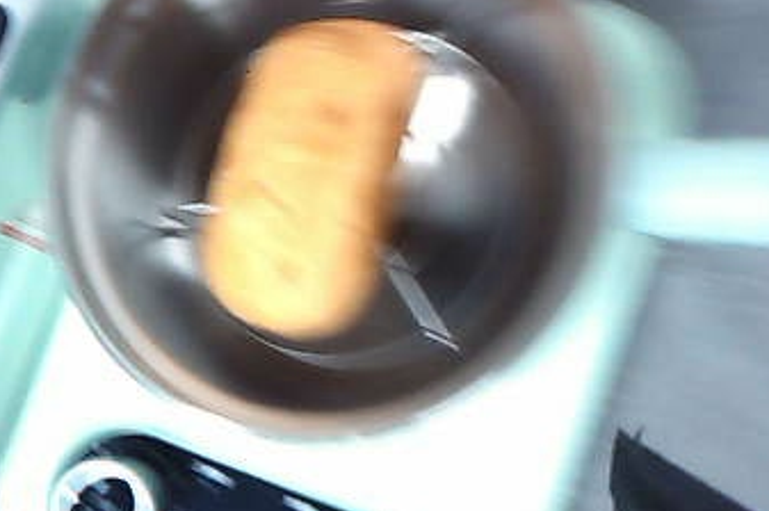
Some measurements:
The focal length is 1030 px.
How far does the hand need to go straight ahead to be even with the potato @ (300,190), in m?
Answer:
That'd be 0.160 m.
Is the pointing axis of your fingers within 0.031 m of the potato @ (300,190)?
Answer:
Yes
